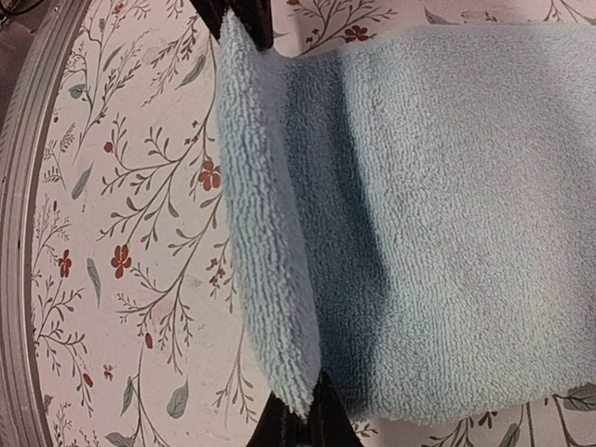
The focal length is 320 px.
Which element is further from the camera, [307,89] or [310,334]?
[307,89]

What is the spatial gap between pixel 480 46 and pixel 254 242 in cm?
12.7

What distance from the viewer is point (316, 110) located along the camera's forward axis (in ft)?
0.42

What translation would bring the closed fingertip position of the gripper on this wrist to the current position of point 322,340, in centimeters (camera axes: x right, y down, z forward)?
(0.7, -1.0, 1.3)

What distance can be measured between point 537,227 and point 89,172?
249mm

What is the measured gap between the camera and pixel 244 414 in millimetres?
125

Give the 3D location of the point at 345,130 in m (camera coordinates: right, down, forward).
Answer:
(0.019, -0.036, 0.123)

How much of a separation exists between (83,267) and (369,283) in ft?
0.57

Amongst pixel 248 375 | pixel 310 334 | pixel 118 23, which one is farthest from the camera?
pixel 118 23

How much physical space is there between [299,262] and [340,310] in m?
0.03

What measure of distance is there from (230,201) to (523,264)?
0.331 feet

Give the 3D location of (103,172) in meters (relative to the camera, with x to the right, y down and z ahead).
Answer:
(-0.126, -0.031, 0.177)

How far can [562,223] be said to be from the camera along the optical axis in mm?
90

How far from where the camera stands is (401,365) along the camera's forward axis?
9.8cm

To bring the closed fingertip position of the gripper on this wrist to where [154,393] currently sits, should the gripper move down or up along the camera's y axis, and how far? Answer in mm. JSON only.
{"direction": "down", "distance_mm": 39}

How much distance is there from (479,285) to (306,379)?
6.6 centimetres

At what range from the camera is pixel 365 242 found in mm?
112

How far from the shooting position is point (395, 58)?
0.394 feet

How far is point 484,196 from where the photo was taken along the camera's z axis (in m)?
0.10

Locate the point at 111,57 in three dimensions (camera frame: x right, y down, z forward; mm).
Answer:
(-153, -133, 204)

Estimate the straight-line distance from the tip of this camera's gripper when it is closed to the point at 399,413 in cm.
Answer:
4.1

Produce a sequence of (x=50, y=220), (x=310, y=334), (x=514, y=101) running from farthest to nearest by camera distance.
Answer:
(x=50, y=220) > (x=514, y=101) > (x=310, y=334)

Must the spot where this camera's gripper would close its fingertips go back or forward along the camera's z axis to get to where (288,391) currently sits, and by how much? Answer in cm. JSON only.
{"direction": "back", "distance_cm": 2.0}

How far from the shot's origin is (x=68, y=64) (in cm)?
23.0

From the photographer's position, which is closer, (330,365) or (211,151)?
(330,365)

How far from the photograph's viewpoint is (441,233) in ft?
0.34

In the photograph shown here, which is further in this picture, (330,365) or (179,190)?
(179,190)
